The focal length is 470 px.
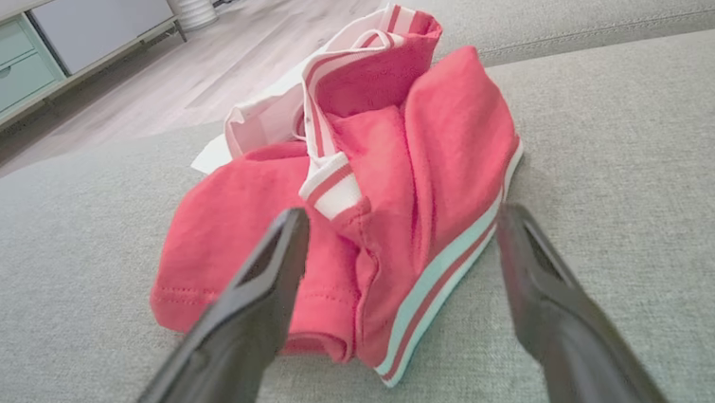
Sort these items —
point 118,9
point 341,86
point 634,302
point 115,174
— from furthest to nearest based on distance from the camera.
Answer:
point 118,9, point 115,174, point 341,86, point 634,302

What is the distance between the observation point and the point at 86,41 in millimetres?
2326

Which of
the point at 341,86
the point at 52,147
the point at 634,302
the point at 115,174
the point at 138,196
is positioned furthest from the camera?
the point at 52,147

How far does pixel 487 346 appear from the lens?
0.175 meters

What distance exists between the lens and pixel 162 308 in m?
0.208

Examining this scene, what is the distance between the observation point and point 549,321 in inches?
2.97

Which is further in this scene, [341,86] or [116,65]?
[116,65]

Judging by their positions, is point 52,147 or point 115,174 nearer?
point 115,174

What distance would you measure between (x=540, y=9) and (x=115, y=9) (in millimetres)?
2566

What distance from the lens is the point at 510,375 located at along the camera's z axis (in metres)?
0.164

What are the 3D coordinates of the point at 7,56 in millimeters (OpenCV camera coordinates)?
(-1439, -597, 1985)

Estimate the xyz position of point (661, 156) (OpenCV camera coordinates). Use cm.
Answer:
(15.3, -2.2, 22.2)

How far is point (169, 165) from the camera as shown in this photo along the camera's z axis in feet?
1.351

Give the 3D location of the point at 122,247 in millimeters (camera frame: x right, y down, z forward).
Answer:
(-151, 30, 316)

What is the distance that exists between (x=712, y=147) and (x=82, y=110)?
8.509 ft

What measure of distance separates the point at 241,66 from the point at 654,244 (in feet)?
6.997

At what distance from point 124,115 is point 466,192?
2111 millimetres

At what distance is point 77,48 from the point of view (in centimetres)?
227.6

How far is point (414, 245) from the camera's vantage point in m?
0.177

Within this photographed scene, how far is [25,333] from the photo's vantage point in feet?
0.919

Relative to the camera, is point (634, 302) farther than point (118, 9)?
No

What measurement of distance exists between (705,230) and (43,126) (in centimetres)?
266.8

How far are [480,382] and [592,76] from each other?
0.823 ft
